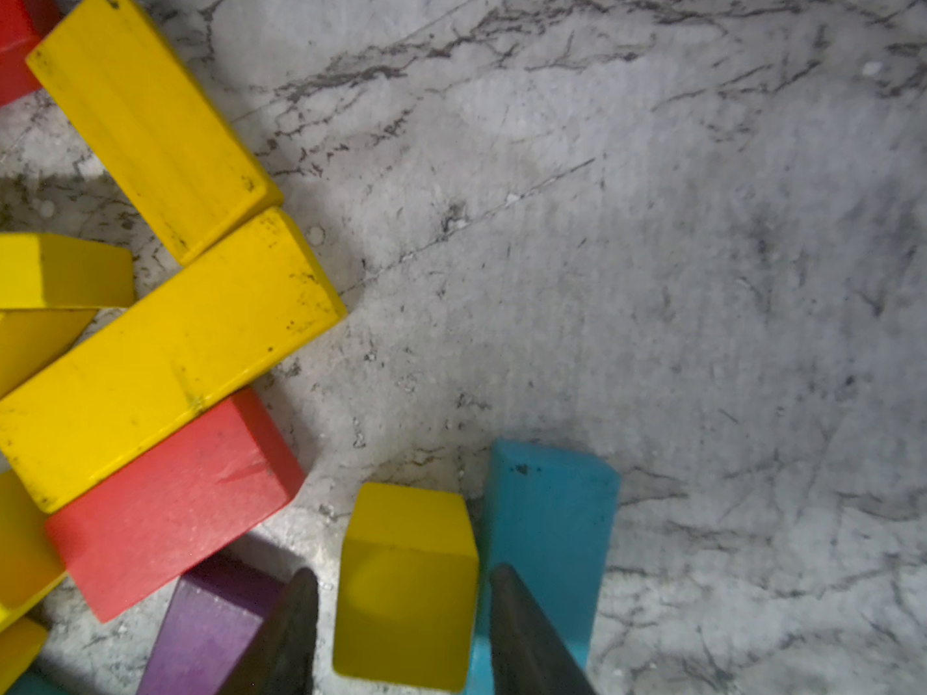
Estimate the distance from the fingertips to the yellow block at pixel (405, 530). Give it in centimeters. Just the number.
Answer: 1.3
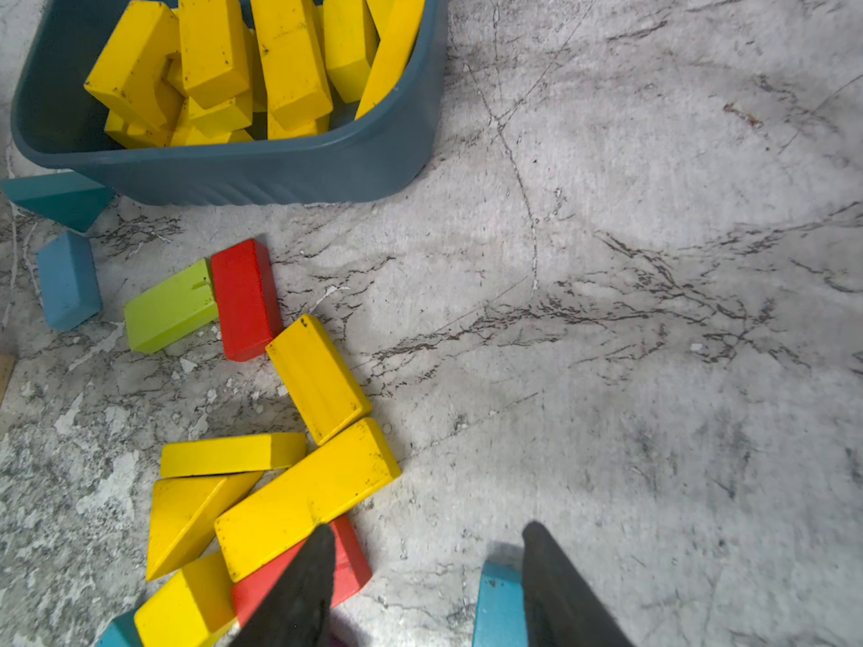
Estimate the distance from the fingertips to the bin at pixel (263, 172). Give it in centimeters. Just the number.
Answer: 17.5
